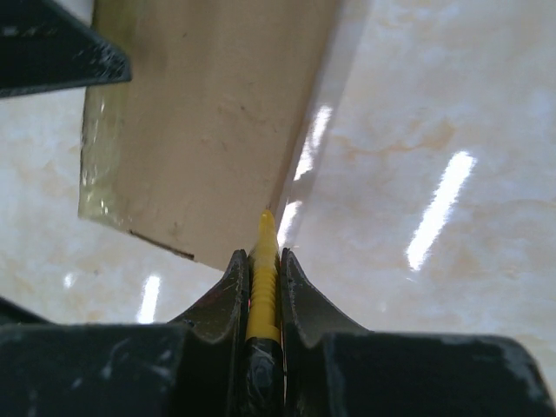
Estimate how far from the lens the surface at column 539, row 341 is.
22.0 cm
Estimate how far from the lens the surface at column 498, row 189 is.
20.1 cm
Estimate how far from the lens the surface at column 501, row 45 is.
18.1 cm
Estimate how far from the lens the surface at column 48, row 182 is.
28.3 cm
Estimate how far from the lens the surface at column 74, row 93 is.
25.4 cm
